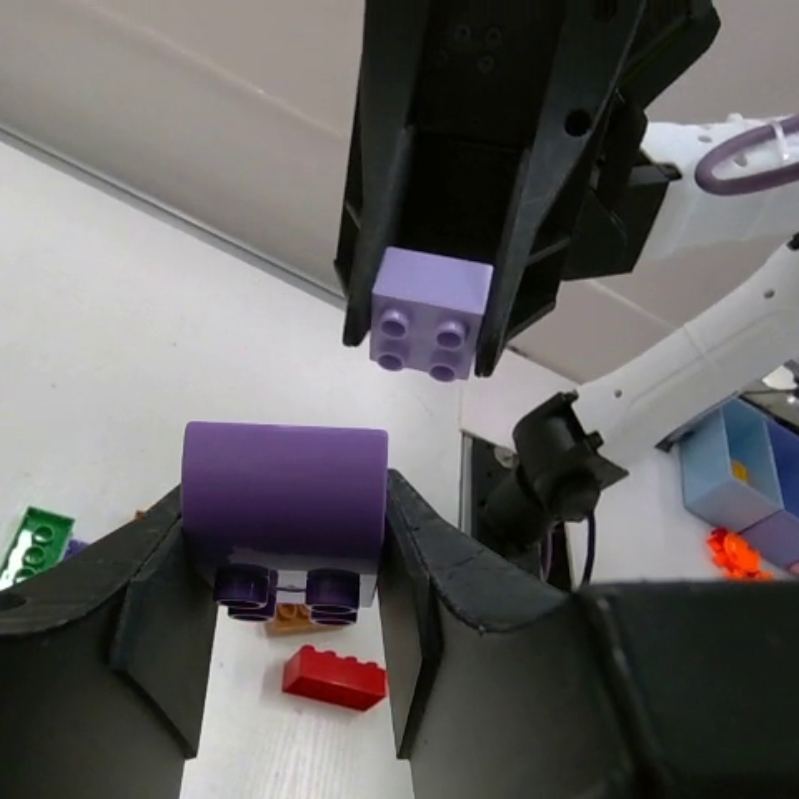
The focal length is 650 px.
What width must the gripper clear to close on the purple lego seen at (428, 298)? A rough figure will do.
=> 3 centimeters.
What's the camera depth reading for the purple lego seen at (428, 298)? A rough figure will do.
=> 18 centimeters.
